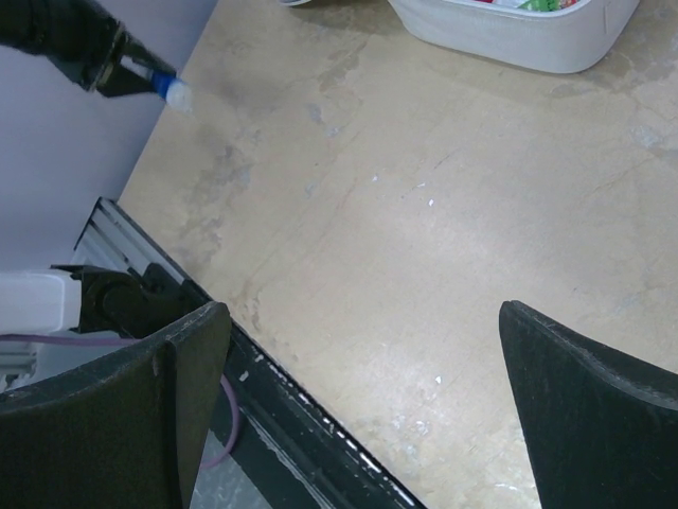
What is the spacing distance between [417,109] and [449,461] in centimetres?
33.7

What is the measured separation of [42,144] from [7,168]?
0.054 meters

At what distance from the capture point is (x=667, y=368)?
312mm

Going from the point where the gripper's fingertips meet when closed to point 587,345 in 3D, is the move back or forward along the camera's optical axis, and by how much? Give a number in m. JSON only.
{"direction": "back", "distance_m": 0.050}

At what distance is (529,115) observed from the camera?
403 millimetres

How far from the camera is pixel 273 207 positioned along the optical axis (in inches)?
21.88

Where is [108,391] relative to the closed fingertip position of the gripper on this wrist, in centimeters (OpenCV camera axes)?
(-4.9, 0.7, -6.6)

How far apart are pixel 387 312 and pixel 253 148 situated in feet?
0.937

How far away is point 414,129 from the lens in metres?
0.467

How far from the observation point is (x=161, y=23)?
684mm

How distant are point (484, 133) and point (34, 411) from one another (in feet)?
1.385

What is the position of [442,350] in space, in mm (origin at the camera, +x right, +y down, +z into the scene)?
(93, 86, 408)

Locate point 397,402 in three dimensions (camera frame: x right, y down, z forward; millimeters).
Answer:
(55, 137, 423)

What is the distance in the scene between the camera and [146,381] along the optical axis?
0.316 feet

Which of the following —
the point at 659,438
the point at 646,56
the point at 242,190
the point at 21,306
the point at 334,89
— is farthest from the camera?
the point at 242,190

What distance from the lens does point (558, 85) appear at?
39.3cm

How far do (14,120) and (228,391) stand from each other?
46.3 cm

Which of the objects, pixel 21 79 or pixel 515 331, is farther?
pixel 21 79

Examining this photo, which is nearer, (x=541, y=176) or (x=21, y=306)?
(x=541, y=176)

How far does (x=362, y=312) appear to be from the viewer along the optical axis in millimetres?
461

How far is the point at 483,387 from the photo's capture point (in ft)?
1.253

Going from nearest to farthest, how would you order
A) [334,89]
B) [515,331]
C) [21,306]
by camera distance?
[515,331] → [21,306] → [334,89]

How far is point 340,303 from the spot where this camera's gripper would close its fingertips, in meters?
0.331

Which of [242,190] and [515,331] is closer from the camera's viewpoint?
[515,331]

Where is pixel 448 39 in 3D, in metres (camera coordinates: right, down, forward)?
(0.107, -0.208, 0.441)

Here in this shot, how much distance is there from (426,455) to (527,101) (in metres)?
0.329

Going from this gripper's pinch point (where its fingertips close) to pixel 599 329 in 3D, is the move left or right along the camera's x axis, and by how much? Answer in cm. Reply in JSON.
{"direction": "right", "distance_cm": 19.3}
